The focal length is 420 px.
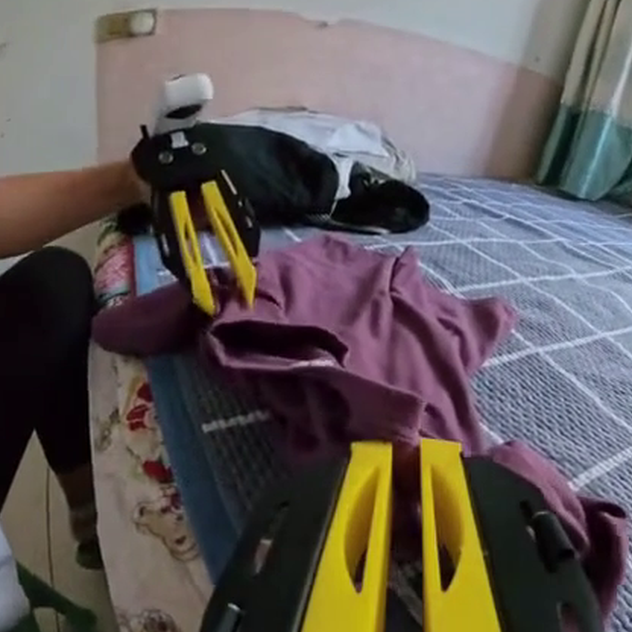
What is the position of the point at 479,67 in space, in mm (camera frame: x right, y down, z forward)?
(617, -1115, 1672)

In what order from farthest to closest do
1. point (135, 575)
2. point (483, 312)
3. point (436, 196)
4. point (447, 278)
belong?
1. point (436, 196)
2. point (447, 278)
3. point (483, 312)
4. point (135, 575)

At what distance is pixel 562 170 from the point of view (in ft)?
5.80

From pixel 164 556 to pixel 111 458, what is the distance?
0.422 feet

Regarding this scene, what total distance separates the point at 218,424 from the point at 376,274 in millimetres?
344

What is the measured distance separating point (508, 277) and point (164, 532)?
0.66 metres

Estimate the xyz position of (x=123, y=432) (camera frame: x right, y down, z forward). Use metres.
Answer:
(-0.184, 0.097, 0.381)

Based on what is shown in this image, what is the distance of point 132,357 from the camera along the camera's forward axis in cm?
48.3

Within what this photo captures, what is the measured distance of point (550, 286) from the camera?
0.69 metres

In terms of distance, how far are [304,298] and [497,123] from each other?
1718 mm

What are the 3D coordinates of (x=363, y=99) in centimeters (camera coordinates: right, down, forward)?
(14.2, -83.4, 159.2)

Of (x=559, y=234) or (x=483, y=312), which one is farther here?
(x=559, y=234)

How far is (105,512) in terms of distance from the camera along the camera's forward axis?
30.8 cm

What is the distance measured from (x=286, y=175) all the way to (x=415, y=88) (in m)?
1.07

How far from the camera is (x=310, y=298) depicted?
1.889ft

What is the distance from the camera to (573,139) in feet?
5.61

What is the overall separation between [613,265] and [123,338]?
97.7 centimetres

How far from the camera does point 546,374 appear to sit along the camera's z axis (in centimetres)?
45.1

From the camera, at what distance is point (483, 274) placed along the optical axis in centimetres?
71.3

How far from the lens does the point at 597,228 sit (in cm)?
119.8

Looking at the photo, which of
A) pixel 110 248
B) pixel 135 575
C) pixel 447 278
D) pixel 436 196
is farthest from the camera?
pixel 436 196

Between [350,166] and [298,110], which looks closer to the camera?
[350,166]

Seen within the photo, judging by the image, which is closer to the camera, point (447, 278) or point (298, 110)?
point (447, 278)
